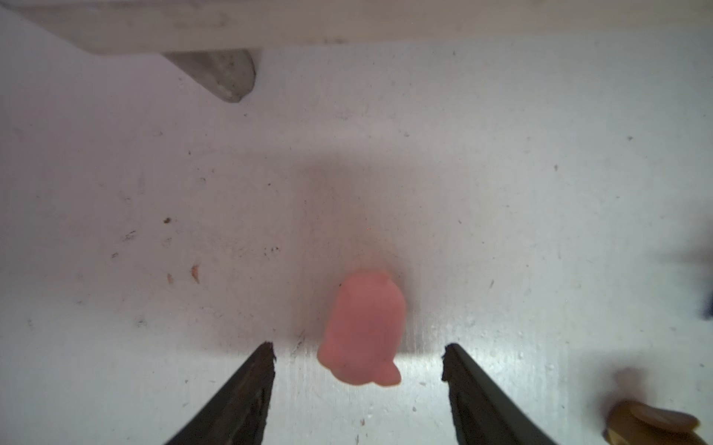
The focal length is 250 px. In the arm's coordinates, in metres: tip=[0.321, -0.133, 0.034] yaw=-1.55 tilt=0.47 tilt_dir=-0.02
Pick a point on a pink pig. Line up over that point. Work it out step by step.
Pink pig: pixel (362, 331)
Spot straight below the gripper: (358, 358)
Error right in the picture ≈ 0.001 m
Error up in the picture ≈ 0.010 m
Picture right, in the arm's axes = (cos(yaw), sin(yaw)) = (cos(-1.55), sin(-1.55)) = (0.021, -1.000)
Picture up, in the arm's axes = (-sin(yaw), cos(yaw)) = (1.000, 0.021)
Move = error right × picture right + error up × picture up = 0.001 × (0.021, -1.000) + 0.010 × (1.000, 0.021) = (0.010, -0.001) m
Target = tip + move = (0.321, -0.133) + (0.010, -0.001) = (0.331, -0.134) m
Distance to move = √(0.010² + (-0.001)²) = 0.010 m
Already lined up (within 0.02 m)? 0.010 < 0.02, so yes
